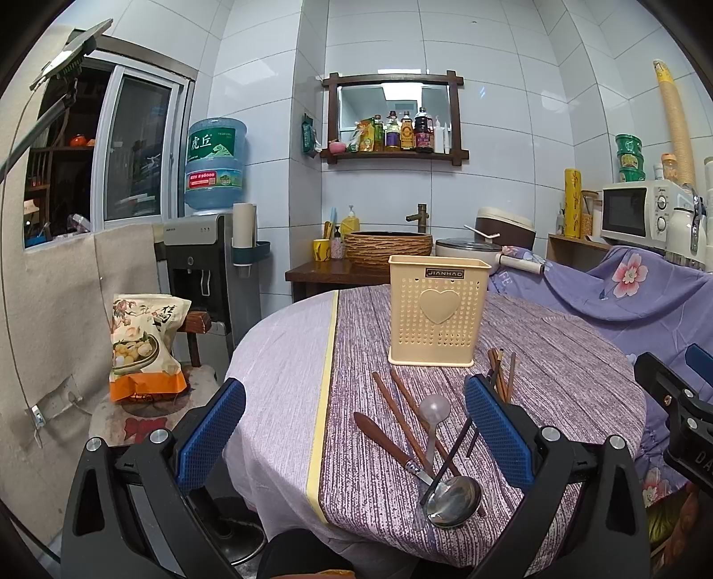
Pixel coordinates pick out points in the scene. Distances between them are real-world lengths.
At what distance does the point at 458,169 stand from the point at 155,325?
4.741 feet

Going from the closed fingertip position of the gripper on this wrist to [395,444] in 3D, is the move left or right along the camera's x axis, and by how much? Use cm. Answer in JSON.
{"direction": "right", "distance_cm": 3.9}

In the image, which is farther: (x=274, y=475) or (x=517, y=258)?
(x=517, y=258)

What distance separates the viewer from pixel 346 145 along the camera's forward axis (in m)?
1.257

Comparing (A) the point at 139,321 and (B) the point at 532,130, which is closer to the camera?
(A) the point at 139,321

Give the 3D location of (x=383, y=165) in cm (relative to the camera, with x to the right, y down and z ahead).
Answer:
(14.3, -71.1, 132.4)

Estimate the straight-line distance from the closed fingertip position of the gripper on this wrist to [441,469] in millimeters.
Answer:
156

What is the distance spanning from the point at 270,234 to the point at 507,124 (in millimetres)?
1380

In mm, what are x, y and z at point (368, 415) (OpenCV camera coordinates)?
(14, 132, 294)

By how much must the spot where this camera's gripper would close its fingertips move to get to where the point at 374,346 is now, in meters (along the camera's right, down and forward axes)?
(0.032, 0.045, 0.331)

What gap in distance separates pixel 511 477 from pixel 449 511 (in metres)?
0.130

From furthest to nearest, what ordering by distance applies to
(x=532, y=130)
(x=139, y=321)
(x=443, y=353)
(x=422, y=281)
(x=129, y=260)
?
(x=532, y=130) → (x=129, y=260) → (x=139, y=321) → (x=443, y=353) → (x=422, y=281)

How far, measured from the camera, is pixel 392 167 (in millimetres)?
1318

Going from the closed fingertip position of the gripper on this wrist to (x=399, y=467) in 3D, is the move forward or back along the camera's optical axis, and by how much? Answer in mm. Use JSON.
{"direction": "forward", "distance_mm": 85}

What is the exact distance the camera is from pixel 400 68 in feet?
3.679

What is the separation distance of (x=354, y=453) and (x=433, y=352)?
0.674ft

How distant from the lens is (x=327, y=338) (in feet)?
1.611

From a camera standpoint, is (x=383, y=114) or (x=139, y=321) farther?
(x=383, y=114)

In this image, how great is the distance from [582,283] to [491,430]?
102.6 centimetres

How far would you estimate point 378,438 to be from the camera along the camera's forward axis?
0.250m

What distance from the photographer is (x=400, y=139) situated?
119.6 cm

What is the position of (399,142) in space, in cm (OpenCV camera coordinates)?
(21.8, -78.9, 120.0)

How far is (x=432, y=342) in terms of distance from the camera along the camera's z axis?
0.386 m

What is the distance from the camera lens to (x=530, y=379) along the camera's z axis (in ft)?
1.076

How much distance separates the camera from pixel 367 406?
1.009 ft

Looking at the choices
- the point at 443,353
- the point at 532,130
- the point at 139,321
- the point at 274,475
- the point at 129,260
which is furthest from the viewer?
the point at 532,130

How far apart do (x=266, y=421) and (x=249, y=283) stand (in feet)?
3.057
